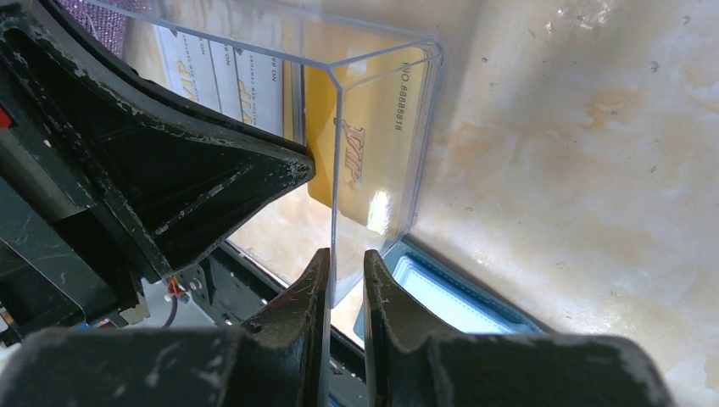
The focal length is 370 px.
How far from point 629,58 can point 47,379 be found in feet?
0.454

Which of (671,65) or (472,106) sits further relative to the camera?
(472,106)

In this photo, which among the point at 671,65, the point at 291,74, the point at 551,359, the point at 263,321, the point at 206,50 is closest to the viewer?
the point at 551,359

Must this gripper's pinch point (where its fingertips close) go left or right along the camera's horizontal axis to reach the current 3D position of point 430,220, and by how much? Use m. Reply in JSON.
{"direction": "right", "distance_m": 0.037}

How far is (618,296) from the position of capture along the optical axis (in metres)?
0.135

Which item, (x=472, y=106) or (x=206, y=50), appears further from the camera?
(x=206, y=50)

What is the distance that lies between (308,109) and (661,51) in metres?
0.125

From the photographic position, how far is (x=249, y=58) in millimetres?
182

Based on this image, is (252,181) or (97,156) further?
(252,181)

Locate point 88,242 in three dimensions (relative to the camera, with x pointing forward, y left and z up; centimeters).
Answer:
(11.9, 8.9, -1.2)

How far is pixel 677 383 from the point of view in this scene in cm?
13.6

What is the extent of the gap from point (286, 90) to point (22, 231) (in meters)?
0.114

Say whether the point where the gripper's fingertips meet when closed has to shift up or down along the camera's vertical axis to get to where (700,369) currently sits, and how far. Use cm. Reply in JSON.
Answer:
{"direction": "down", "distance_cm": 3.7}

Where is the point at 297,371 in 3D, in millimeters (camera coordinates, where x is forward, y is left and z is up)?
(49, 8, -22)

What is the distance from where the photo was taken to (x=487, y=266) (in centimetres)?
16.6

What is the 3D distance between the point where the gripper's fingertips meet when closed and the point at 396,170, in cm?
4.1

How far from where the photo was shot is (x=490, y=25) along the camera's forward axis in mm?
121

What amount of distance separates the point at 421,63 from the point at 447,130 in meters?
0.029

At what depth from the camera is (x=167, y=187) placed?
136 mm

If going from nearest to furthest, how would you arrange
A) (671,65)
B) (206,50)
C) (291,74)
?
(671,65)
(291,74)
(206,50)

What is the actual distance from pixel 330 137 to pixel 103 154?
8.6 cm

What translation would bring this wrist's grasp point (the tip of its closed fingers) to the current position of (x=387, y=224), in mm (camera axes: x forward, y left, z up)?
(29, -17, 12)

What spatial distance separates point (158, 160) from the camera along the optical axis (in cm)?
12.8

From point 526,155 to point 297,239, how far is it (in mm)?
164

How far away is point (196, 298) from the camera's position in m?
0.427

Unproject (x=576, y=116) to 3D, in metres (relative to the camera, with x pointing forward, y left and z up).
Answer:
(0.118, -0.070, 0.029)

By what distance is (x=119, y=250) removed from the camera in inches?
5.08
